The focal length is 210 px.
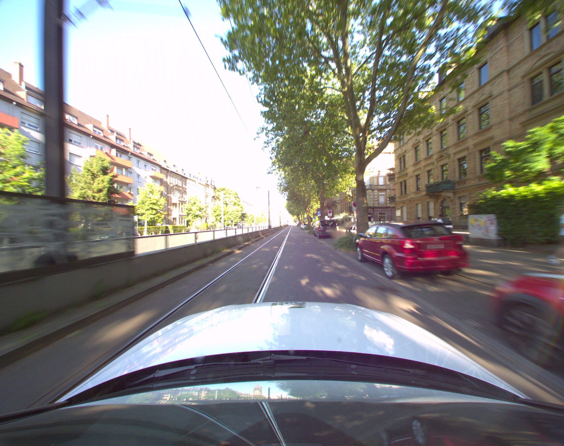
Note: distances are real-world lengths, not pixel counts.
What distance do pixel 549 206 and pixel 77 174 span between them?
4577 centimetres

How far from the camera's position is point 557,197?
7.47 meters

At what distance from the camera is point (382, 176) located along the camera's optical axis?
46.1 meters

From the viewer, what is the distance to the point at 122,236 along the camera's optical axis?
4571 millimetres

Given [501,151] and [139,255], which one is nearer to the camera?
[139,255]

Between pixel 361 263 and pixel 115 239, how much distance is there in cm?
782

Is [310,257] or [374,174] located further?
[374,174]

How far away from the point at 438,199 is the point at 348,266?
2074 cm

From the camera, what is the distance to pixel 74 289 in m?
3.57

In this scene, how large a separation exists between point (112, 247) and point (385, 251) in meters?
6.55

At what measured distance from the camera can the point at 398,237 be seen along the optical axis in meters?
5.60

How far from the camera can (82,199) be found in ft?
83.4

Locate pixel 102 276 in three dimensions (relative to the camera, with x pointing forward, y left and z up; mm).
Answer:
(4100, 3565, -1055)

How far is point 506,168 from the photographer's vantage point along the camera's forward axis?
8.67 metres

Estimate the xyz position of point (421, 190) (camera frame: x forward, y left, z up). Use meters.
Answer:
(25.54, -16.41, 3.80)

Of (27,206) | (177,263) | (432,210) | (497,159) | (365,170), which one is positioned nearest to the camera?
(177,263)

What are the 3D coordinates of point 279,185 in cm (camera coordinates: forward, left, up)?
(4729, 146, 798)

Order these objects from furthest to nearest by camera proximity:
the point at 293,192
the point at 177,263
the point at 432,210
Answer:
the point at 293,192, the point at 432,210, the point at 177,263

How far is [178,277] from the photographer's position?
6.56 m

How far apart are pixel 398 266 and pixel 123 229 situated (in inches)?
260

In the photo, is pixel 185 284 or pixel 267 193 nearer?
pixel 185 284

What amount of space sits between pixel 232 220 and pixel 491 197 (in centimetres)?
7159

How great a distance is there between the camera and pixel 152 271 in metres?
5.54
